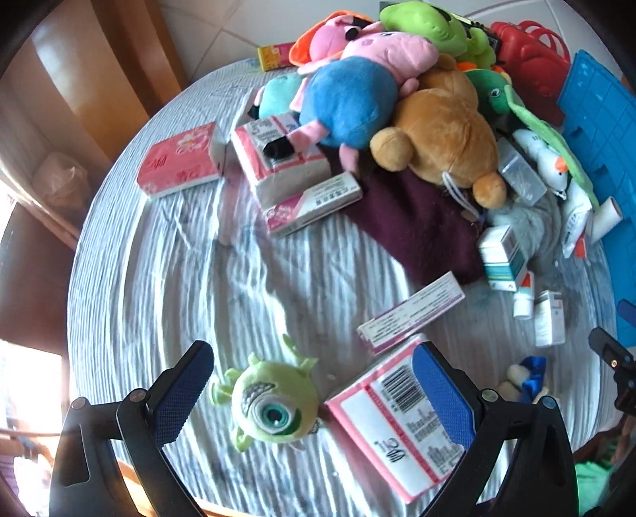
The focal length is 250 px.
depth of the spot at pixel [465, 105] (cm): 16.5
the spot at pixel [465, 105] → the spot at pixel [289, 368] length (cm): 28.9
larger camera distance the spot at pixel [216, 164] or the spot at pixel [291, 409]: spot at pixel [216, 164]
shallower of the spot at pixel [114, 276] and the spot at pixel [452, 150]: spot at pixel [452, 150]
